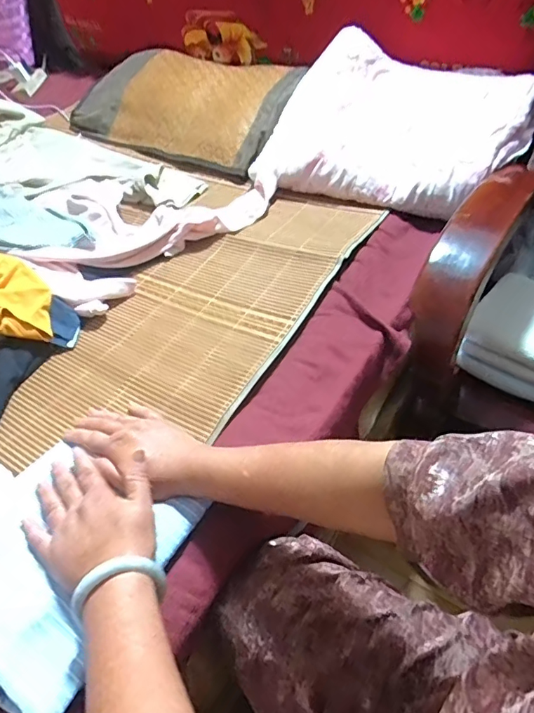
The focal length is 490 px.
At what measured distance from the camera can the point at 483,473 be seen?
0.306 meters

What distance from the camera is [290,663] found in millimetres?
434

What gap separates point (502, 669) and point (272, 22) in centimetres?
126.3

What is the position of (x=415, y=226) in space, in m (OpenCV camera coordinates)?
(0.248, -0.217, 0.810)

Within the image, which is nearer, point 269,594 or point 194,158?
point 269,594

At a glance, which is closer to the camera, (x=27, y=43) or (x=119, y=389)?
(x=119, y=389)

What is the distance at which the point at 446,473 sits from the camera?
0.321m

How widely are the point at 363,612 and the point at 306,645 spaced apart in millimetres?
65

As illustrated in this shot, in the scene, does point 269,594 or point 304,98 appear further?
point 304,98

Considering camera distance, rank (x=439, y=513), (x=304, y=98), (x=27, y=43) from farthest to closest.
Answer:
(x=27, y=43), (x=304, y=98), (x=439, y=513)

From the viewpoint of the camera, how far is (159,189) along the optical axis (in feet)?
3.320

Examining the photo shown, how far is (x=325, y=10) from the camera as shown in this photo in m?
1.036

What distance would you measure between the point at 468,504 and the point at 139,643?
0.255 m

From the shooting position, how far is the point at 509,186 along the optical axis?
755mm

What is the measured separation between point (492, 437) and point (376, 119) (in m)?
0.721

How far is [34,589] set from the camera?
1.459ft

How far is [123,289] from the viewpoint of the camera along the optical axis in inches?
30.25

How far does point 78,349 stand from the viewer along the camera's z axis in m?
0.704

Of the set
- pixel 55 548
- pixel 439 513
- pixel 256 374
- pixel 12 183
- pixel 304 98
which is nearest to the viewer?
pixel 439 513

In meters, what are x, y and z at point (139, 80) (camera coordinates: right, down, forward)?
(-0.310, -0.674, 1.196)

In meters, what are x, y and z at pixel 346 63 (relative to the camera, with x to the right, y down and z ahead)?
(0.158, -0.576, 0.958)

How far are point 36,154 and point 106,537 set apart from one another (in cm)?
106.1

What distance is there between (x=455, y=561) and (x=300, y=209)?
710mm
